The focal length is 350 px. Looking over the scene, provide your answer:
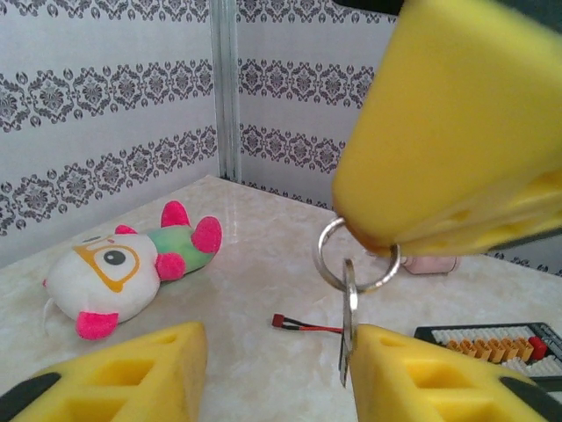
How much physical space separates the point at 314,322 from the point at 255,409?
4.71 inches

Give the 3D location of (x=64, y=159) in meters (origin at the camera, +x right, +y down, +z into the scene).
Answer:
(-0.316, -0.081, 0.514)

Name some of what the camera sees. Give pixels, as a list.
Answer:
- key [349, 330]

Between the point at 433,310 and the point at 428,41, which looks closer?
the point at 428,41

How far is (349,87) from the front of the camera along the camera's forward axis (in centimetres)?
60.2

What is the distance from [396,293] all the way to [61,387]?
1.383 feet

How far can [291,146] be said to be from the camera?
715 millimetres

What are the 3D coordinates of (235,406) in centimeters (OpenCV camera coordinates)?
(-3.4, 16.7, 29.7)

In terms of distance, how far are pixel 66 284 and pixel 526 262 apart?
2.094ft

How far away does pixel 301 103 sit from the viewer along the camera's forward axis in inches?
26.20

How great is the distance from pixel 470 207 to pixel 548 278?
21.05 inches

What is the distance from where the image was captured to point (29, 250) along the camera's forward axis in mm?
500

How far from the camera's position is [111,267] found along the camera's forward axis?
0.349 metres

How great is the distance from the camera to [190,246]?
16.65 inches

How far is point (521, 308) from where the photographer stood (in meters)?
0.407

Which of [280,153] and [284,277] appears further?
[280,153]

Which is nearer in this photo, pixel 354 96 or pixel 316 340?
pixel 316 340

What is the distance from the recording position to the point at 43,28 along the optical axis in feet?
1.470
